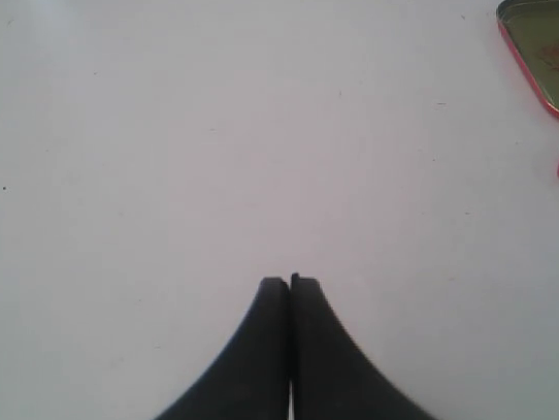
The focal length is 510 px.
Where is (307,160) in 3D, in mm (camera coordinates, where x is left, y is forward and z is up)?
(-17, 294, 29)

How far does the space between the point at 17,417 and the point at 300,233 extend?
0.146 meters

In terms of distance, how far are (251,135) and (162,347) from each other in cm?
13.8

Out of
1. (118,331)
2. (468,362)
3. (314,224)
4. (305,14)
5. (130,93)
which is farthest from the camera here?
(305,14)

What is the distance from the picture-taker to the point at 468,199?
26.7 cm

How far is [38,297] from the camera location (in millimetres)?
252

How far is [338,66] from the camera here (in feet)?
1.139

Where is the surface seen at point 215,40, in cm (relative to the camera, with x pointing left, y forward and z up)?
(4.9, 38.1, 12.9)

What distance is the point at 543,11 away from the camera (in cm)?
35.9

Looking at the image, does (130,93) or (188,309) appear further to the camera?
(130,93)

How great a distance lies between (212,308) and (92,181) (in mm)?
116

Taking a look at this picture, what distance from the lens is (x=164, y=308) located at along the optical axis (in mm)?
243

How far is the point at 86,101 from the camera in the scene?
347mm

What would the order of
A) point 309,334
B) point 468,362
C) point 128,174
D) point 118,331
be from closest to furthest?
point 309,334, point 468,362, point 118,331, point 128,174

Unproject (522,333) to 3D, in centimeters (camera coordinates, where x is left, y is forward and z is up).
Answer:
(-10.3, 22.0, -5.2)

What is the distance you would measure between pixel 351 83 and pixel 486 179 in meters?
0.111

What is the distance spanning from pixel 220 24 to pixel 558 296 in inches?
11.87

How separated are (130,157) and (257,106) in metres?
0.086

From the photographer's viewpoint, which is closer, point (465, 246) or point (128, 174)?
point (465, 246)

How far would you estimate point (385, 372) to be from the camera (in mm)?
216

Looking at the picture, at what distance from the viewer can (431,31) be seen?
0.363m

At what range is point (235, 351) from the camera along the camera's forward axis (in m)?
0.086

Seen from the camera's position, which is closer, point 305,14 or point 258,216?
point 258,216
